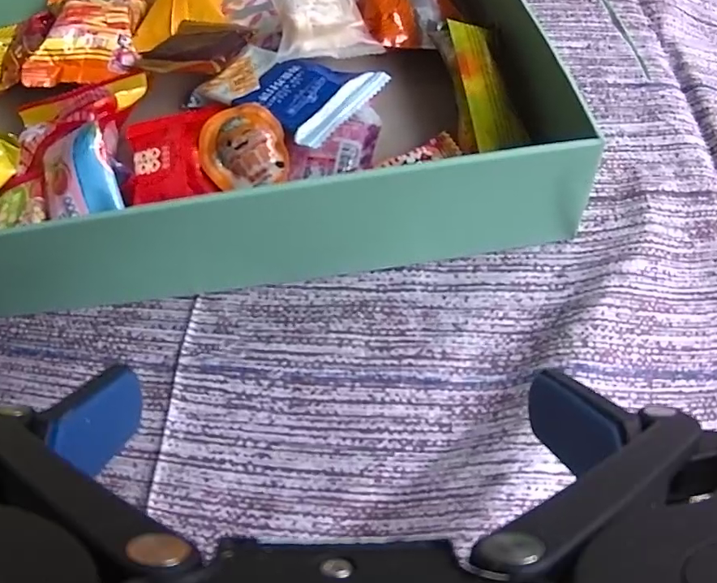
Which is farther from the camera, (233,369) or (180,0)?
(180,0)

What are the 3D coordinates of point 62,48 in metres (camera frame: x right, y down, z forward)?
(-0.154, -0.124, 0.268)

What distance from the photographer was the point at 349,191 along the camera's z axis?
0.647 ft

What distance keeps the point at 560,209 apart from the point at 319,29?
14.5 cm

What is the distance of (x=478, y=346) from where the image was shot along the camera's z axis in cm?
22.1

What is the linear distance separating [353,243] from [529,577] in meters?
0.174

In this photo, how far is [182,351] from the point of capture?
228 millimetres

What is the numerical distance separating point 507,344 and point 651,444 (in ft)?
0.471

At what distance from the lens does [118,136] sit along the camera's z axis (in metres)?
0.274

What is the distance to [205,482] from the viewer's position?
0.200 metres

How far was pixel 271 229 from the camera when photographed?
0.209m

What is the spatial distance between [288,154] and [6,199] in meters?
0.137

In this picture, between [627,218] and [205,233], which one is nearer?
[205,233]

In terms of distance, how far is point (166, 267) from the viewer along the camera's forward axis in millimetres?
221

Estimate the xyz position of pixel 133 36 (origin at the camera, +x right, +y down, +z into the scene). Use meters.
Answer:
(-0.133, -0.148, 0.315)

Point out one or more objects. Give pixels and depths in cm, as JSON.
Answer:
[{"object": "shallow green box", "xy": [181, 273], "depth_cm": 22.5}, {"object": "blue-and-white packet", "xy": [311, 94], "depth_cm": 25.8}, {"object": "orange packet", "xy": [388, 1], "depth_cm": 30.0}]

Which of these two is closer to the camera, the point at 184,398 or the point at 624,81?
the point at 184,398

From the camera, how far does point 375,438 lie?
0.206 metres
